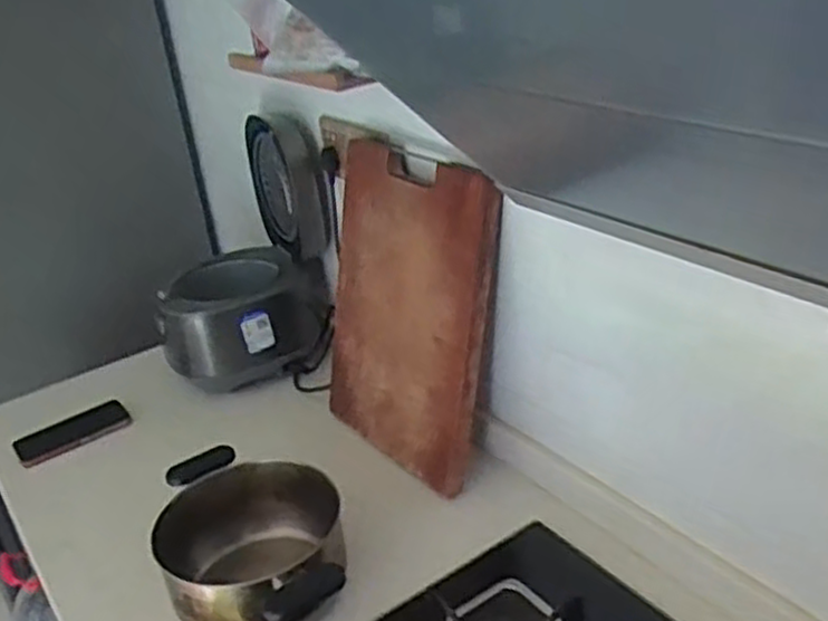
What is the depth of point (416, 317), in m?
1.06
